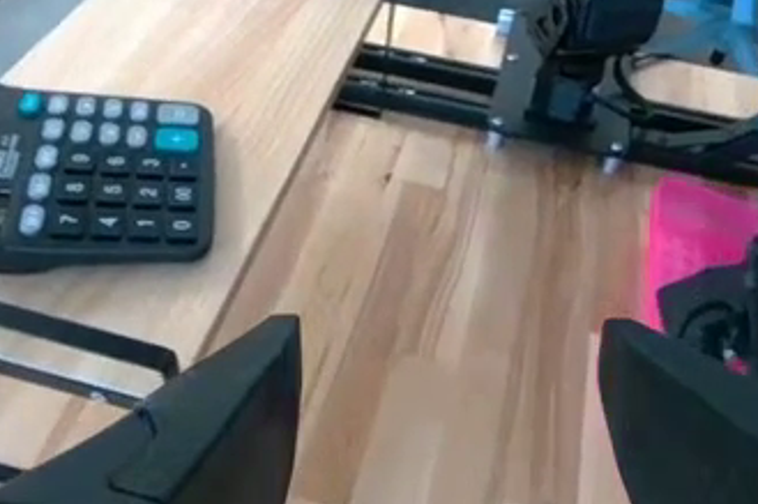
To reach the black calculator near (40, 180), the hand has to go left.
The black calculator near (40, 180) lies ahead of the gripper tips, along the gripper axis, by 10.0 in.
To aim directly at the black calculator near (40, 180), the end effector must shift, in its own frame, down.
